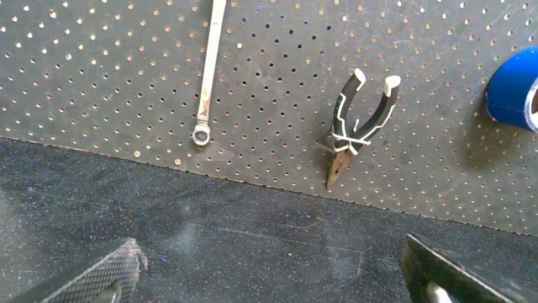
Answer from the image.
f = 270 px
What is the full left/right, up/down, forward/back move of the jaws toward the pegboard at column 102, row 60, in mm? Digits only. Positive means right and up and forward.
[-198, +31, +237]
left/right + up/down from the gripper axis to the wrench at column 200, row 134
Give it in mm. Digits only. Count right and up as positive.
[-95, -59]
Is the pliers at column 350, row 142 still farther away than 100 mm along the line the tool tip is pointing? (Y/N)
Y
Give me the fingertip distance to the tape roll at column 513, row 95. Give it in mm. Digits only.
336
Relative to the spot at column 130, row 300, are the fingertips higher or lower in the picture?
higher
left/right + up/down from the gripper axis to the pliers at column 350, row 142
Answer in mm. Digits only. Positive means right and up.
[+85, -55]
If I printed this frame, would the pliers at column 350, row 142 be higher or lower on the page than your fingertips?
higher
